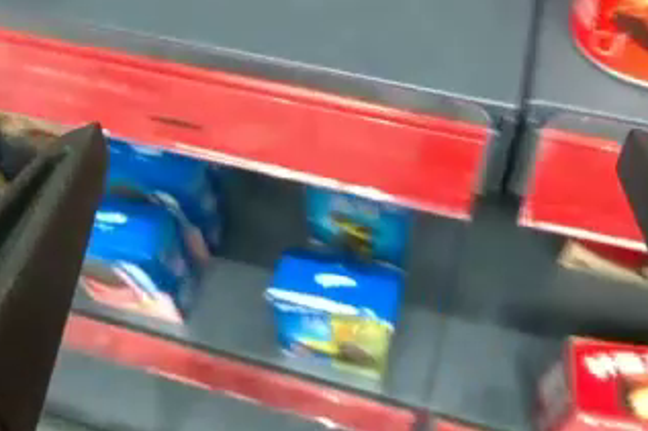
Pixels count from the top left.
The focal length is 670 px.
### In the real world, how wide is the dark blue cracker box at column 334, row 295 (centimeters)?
10.2 centimeters

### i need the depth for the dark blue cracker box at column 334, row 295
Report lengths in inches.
20.1 inches

